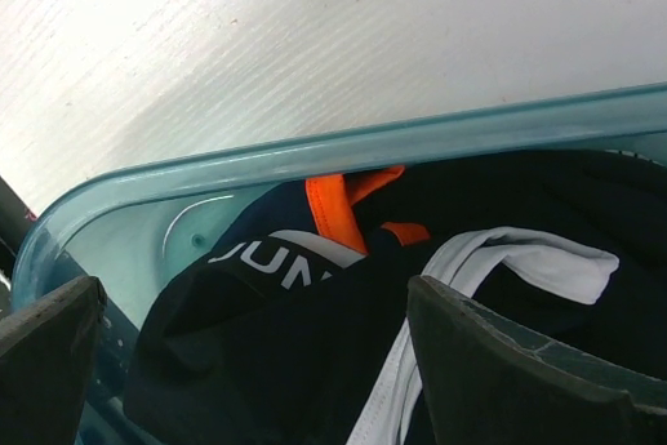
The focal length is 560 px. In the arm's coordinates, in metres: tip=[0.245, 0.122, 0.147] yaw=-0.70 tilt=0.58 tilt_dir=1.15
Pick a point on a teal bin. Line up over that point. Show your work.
Teal bin: pixel (230, 177)
Where the gripper would land: (297, 183)
Gap right in the image ~ -0.019 m
Gap up in the image ~ 0.014 m
Image right, in the arm's axes = (cos(yaw), sin(yaw)) = (cos(-0.70), sin(-0.70)) = (0.765, -0.644)
Image up, in the arm's axes = (-sin(yaw), cos(yaw)) = (0.644, 0.765)
Move = gap right * image right + gap up * image up = -0.019 * (0.765, -0.644) + 0.014 * (0.644, 0.765) = (-0.006, 0.023) m
New position = tip + move = (0.245, 0.122) + (-0.006, 0.023) = (0.239, 0.145) m
Distance to move = sqrt((-0.006)**2 + 0.023**2) = 0.024 m
Already lined up (within 0.02 m)? 0.024 >= 0.02, so no
